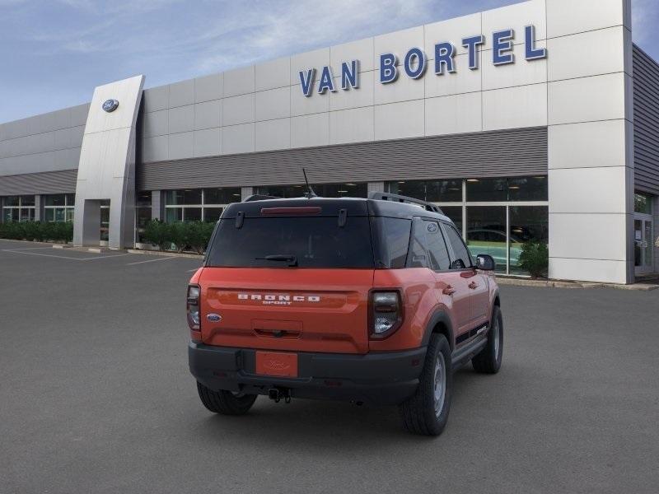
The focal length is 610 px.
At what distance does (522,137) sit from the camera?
18156 millimetres

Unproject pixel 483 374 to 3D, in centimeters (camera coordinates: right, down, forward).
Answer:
(172, 142, 682)

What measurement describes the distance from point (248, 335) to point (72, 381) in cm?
288

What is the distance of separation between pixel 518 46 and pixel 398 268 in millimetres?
15934

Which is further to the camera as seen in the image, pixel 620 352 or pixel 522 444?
pixel 620 352

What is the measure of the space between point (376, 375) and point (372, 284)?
0.62m

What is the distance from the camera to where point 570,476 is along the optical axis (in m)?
3.89

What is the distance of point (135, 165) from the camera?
30.1 m

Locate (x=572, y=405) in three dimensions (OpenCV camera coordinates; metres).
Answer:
(2.19, 1.43, 5.52)

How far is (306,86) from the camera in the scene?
75.8 feet

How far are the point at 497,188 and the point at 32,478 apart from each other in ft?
56.6

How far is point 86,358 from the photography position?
739 centimetres

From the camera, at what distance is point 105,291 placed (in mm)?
14289

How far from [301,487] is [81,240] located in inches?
1208

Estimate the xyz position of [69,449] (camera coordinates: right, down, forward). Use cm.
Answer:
(-186, 145, 438)

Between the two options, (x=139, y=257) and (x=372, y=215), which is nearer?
(x=372, y=215)

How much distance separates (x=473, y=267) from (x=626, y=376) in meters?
2.16

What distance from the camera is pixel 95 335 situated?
8.91 m

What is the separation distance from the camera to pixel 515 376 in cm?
667

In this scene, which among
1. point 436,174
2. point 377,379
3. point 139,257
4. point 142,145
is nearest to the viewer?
point 377,379

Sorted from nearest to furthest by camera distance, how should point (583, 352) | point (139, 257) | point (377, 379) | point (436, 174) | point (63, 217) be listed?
point (377, 379) → point (583, 352) → point (436, 174) → point (139, 257) → point (63, 217)

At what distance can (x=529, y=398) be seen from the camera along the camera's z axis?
5.78 m

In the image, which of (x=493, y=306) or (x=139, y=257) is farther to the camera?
(x=139, y=257)
